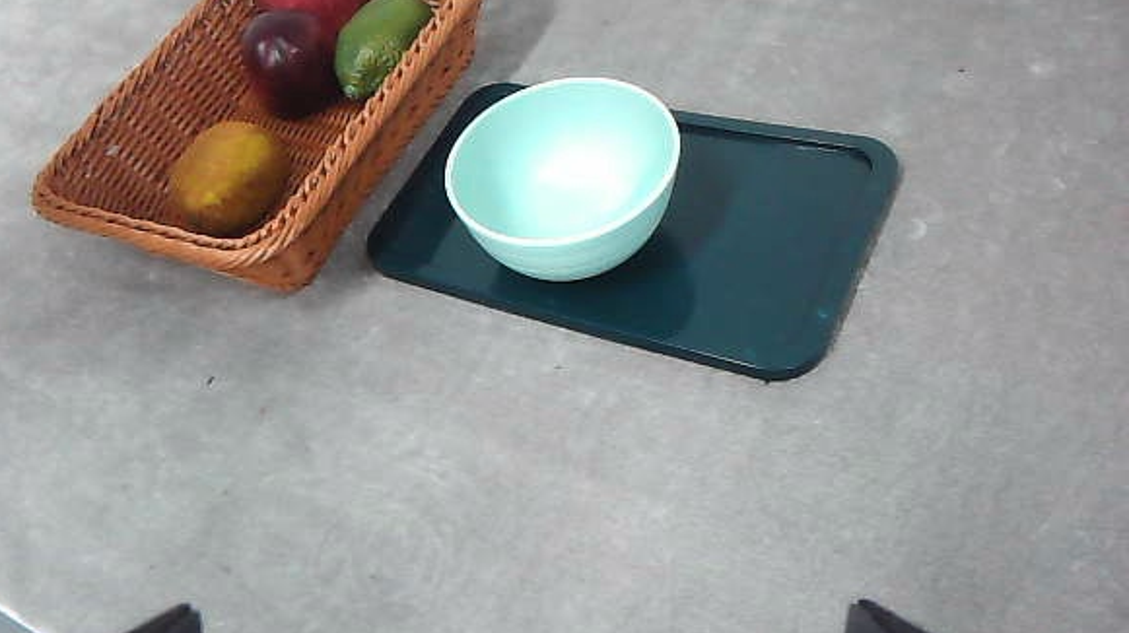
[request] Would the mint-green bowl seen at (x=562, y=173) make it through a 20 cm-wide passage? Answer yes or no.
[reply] yes
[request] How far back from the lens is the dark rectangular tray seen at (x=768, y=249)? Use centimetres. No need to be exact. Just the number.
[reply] 46
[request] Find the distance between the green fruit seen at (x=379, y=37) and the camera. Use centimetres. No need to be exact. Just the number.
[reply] 53
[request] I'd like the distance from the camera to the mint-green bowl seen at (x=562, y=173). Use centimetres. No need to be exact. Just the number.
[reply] 49
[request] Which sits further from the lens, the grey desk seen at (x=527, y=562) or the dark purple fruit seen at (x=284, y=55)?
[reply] dark purple fruit
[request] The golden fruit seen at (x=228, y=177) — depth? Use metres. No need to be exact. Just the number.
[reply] 0.49
